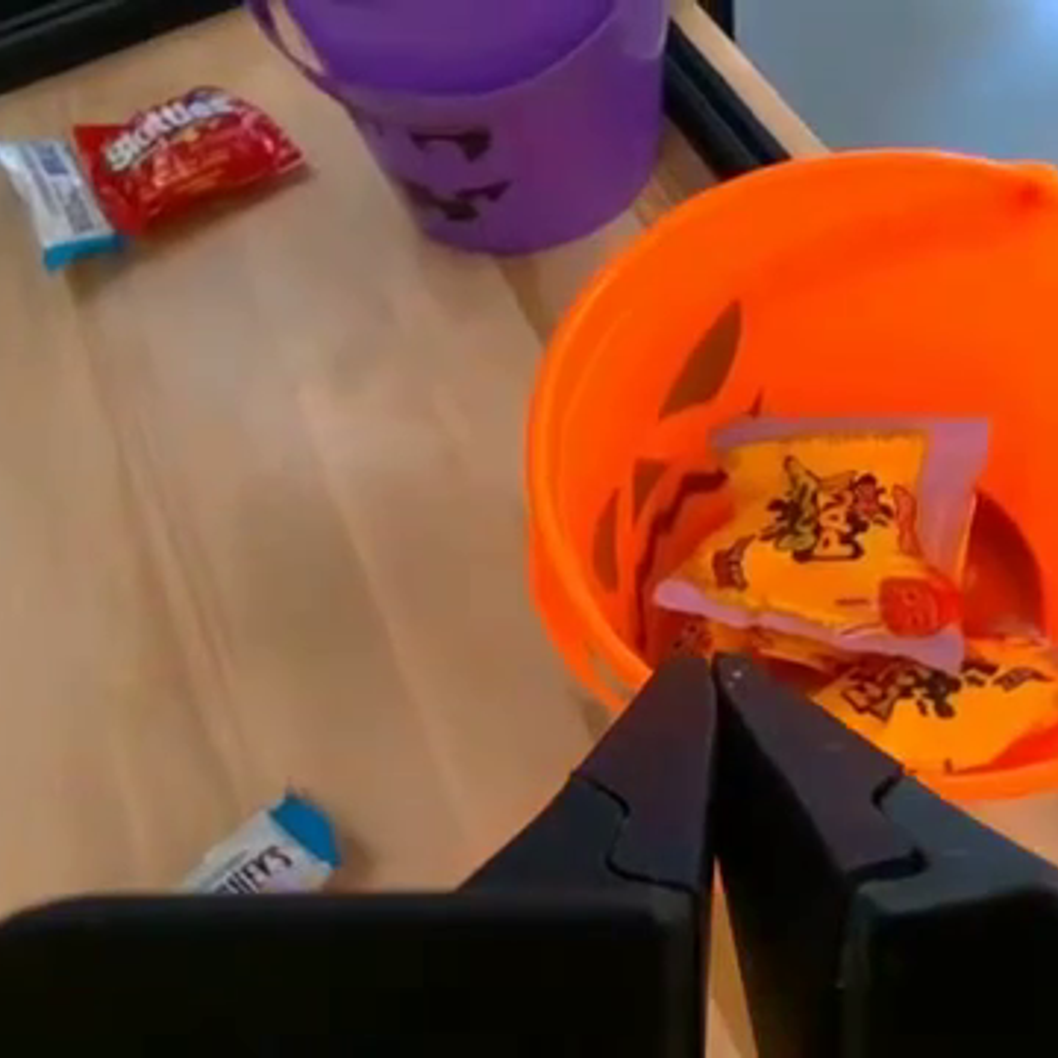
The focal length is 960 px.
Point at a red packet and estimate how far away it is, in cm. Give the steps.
Position in the image: (195, 148)
Endpoints: (96, 185), (267, 115)
Size in pixels = √((267 − 96)² + (185 − 115)²) = 185 px
Real size ≈ 7.6 cm
Depth = focal length × real size / size in pixels = 960 × 7.6 / 185 = 39.4 cm
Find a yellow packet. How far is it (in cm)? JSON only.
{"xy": [830, 559], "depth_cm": 23.8}
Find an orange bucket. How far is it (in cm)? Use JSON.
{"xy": [883, 280], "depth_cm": 24.2}
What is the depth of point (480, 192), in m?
0.338
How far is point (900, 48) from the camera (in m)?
1.689
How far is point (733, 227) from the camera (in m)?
0.224
